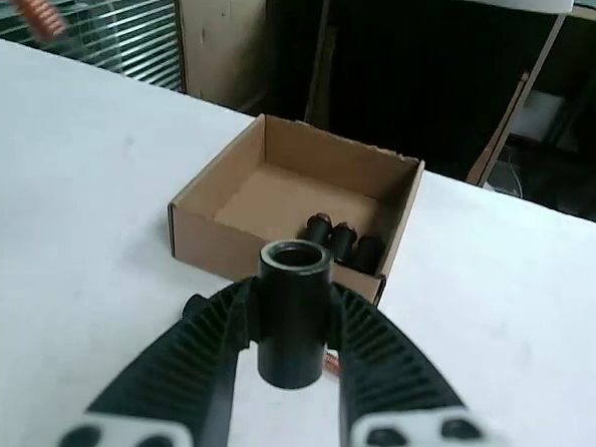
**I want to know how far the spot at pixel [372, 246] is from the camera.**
Estimated at 34.3 centimeters.

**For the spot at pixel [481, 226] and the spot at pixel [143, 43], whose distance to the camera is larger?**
Farther: the spot at pixel [143, 43]

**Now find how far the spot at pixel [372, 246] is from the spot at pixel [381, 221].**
~5.8 centimeters

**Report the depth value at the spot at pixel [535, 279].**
Its depth is about 36.5 centimeters.

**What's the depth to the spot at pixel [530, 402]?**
Its depth is about 27.8 centimeters.

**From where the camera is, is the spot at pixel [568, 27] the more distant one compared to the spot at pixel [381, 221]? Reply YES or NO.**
YES

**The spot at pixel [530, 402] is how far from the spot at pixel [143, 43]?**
102.1 centimeters

